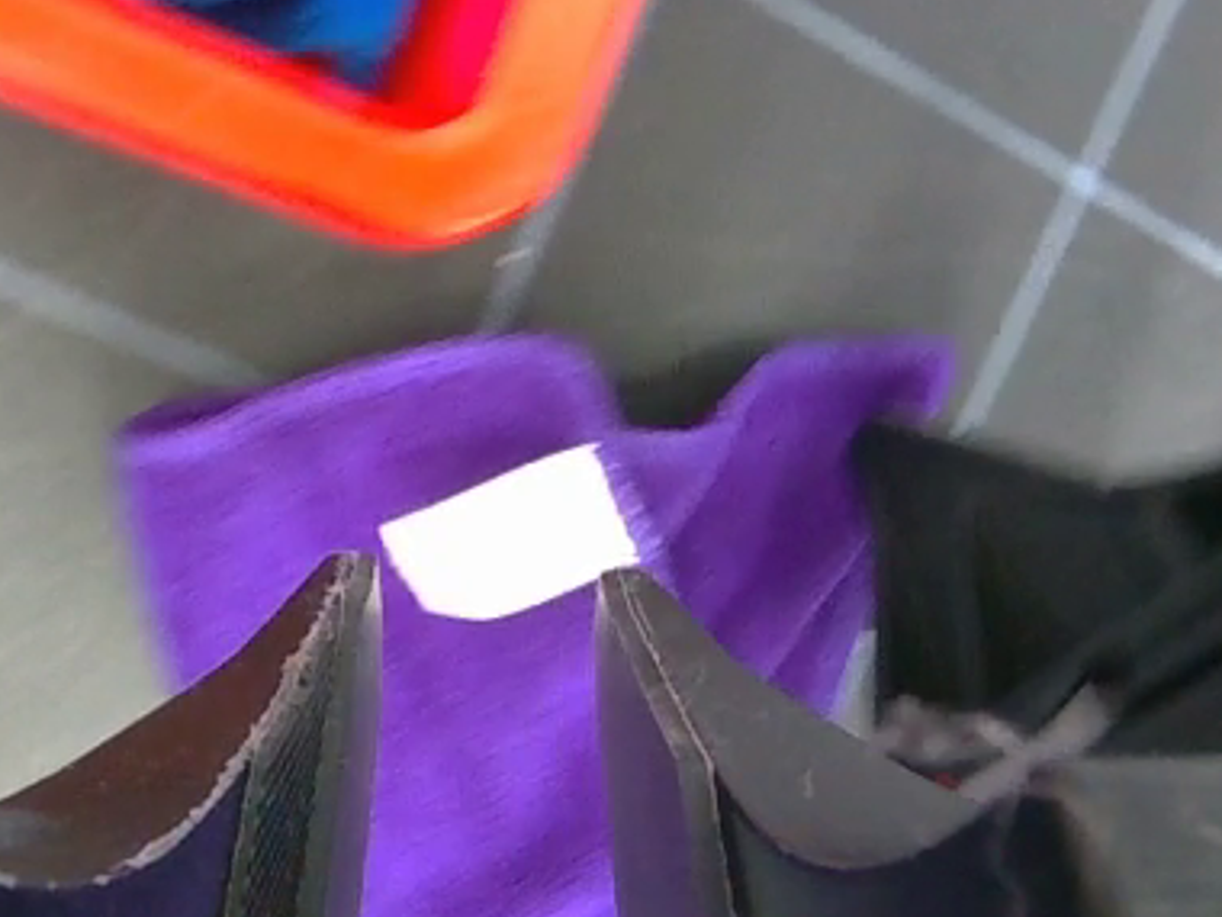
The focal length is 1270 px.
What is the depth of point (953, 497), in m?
0.22
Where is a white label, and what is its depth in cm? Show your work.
Position in the image: (512, 532)
Opposite edges: (407, 587), (615, 500)
Size in the image = √((615 - 407)² + (587 - 500)²) = 225 px
Actual size ≈ 4.0 cm
Distance from the camera = focal length · actual size / size in the image = 1270 · 4.0 / 225 = 22.6 cm
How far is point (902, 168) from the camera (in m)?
0.26
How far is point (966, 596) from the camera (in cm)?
21.0
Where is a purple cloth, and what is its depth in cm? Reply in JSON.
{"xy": [496, 889], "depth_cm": 25.0}
